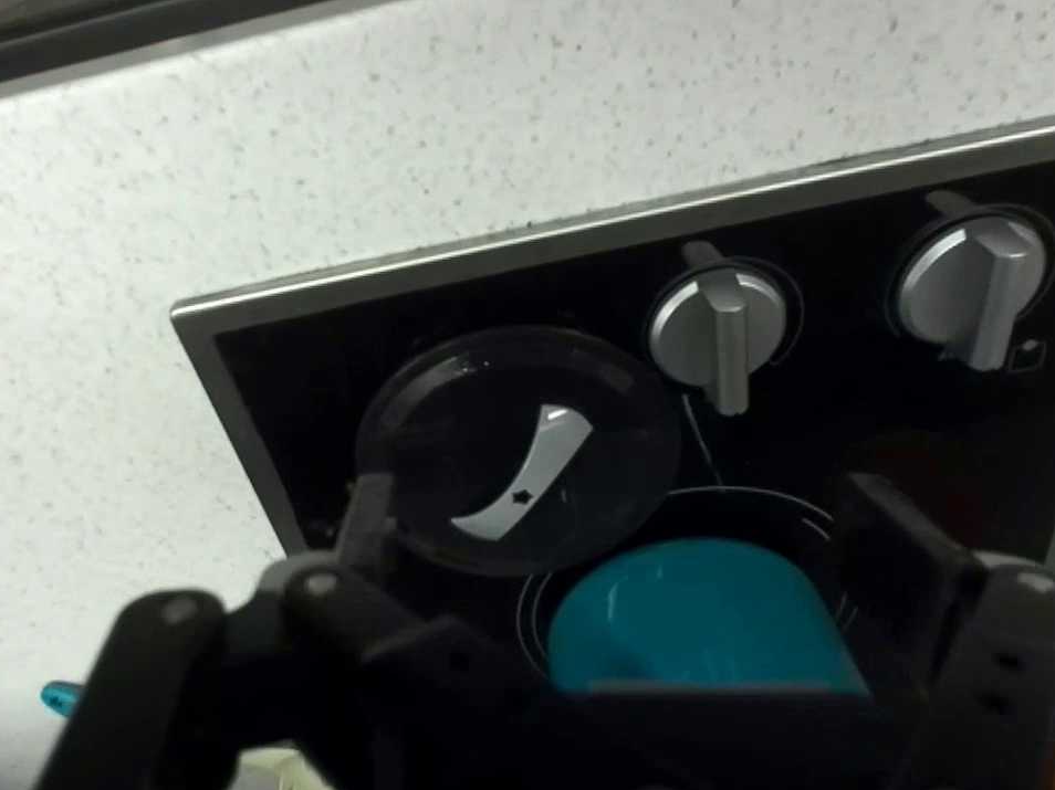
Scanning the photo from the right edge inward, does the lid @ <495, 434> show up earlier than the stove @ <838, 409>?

no

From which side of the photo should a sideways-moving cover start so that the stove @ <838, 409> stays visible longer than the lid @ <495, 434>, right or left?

left

